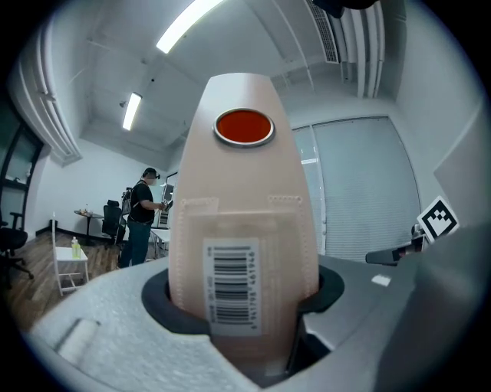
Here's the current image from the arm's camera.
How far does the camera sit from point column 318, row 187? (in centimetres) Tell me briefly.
Estimated at 109cm.
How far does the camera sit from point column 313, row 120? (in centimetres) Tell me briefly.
Estimated at 126cm.
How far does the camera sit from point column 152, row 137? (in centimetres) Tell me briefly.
Estimated at 309cm.
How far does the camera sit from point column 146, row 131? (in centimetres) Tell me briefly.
Estimated at 276cm.
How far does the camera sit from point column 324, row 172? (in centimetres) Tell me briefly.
Estimated at 108cm.
